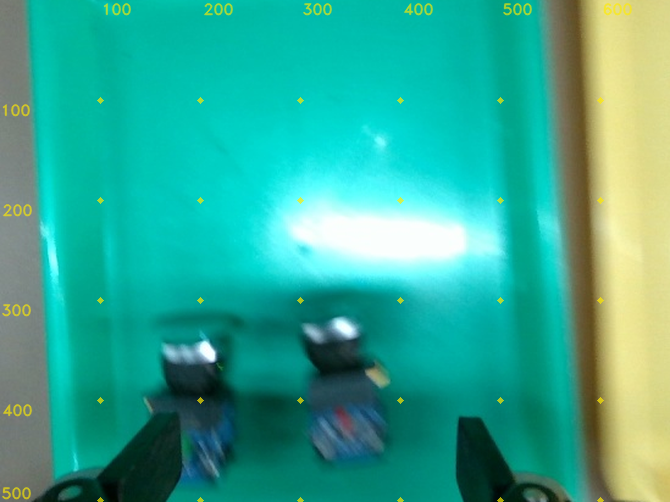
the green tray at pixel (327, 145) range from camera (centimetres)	25.2
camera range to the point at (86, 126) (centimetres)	25.3
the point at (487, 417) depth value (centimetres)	24.0
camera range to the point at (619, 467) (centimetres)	21.4
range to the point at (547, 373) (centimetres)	22.4
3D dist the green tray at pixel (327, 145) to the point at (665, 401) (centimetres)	22.2
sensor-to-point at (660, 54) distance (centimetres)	24.1
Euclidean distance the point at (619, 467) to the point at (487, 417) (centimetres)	6.3
